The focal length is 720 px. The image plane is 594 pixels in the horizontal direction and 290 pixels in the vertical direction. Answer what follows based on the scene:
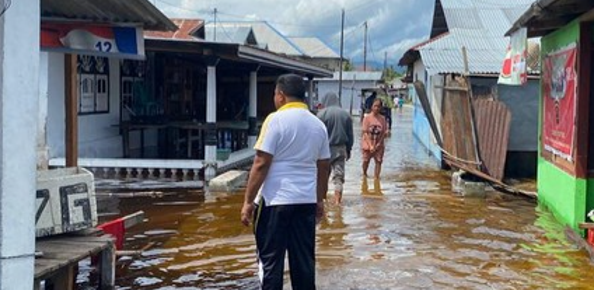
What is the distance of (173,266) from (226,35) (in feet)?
98.8

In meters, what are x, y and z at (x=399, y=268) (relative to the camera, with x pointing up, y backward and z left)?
(-1.24, -7.26, -1.04)

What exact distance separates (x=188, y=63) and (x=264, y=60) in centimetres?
483

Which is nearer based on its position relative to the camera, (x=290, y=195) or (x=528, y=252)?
(x=290, y=195)

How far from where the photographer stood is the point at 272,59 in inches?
647

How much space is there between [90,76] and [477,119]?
805cm

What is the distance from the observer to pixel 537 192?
12117 mm

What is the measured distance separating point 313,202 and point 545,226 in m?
5.23

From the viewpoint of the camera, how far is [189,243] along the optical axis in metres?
8.58

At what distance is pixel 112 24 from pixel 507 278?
4.31m

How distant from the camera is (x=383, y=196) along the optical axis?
41.0 feet

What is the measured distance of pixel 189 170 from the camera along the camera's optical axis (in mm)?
15081

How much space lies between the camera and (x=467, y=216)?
1055 cm

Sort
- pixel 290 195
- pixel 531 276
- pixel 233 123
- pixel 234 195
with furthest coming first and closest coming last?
pixel 233 123 → pixel 234 195 → pixel 531 276 → pixel 290 195

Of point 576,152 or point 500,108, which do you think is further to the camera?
point 500,108

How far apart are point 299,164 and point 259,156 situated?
0.31m

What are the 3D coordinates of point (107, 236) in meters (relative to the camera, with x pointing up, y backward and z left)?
(-0.74, -5.90, 1.54)

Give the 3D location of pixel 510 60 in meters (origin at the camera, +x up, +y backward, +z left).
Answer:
(1.36, -11.67, -3.46)

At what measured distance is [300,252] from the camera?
18.7 ft

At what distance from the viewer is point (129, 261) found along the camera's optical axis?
7.57 metres

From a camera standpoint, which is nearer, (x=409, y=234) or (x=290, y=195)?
(x=290, y=195)

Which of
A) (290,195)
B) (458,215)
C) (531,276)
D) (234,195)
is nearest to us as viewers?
(290,195)

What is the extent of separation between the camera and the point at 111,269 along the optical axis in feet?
19.1
